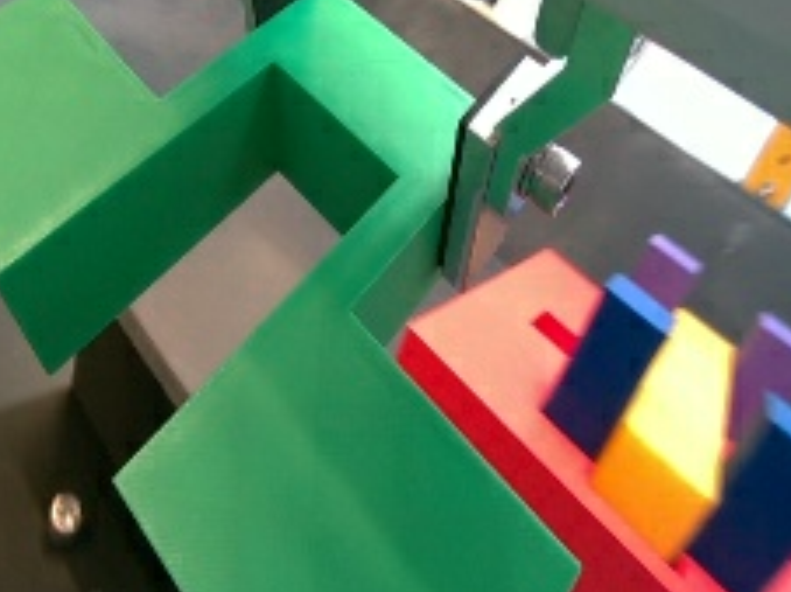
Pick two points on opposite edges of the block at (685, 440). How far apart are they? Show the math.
Real size: about 4.4 cm
Edge pixels: (629, 410), (721, 460)
Apparent size = sqrt((721 - 629)^2 + (460 - 410)^2) = 105 px
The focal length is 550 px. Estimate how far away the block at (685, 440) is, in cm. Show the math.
Depth = focal length * real size / apparent size = 550 * 4.4 / 105 = 23.0 cm
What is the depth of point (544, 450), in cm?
24.0
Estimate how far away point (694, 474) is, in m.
0.216
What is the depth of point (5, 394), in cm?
21.5
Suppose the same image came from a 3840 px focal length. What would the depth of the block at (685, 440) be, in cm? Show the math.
Depth = focal length * real size / apparent size = 3840 * 4.4 / 105 = 160.9 cm
